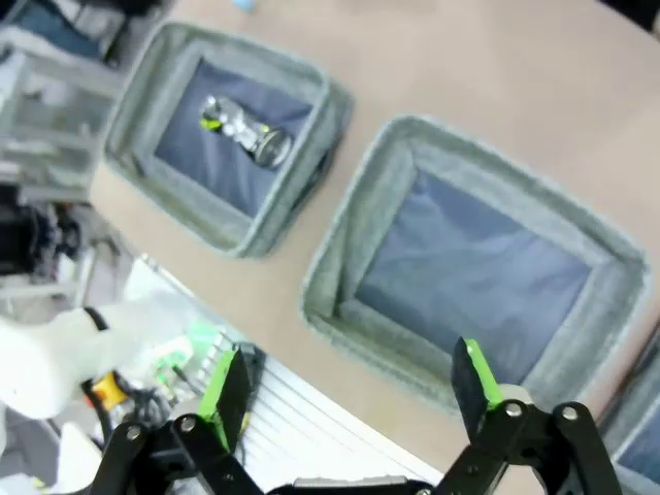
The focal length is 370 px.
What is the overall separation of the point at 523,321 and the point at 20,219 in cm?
272.4

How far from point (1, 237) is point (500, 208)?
2.677 m

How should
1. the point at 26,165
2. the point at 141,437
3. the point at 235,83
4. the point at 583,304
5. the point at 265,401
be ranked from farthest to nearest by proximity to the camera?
1. the point at 26,165
2. the point at 265,401
3. the point at 235,83
4. the point at 583,304
5. the point at 141,437

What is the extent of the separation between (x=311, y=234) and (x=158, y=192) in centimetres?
23.0

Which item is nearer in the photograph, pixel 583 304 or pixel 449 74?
pixel 583 304

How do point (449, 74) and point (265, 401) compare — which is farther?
point (265, 401)

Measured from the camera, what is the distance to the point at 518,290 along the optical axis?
0.355 m

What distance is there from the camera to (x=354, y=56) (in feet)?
1.335

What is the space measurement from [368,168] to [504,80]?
0.192 m

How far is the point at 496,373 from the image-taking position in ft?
1.196

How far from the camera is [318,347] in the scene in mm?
439

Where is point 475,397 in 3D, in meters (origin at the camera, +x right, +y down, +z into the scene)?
(0.047, 0.045, 0.108)

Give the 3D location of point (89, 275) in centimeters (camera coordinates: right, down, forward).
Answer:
(-134.6, 10.8, 183.3)

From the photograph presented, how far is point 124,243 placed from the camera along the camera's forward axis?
5.639 ft

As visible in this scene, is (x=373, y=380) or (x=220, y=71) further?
(x=220, y=71)

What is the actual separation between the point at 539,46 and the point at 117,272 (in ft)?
6.450

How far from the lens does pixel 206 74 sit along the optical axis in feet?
1.543

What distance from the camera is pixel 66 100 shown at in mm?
1515

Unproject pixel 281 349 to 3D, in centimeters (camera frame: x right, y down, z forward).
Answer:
(-5.9, 11.4, 45.5)

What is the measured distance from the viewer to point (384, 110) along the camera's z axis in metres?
0.399

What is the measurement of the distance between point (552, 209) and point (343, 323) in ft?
0.805

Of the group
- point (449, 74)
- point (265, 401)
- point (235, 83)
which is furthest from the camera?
point (265, 401)

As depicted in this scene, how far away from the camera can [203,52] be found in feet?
1.519
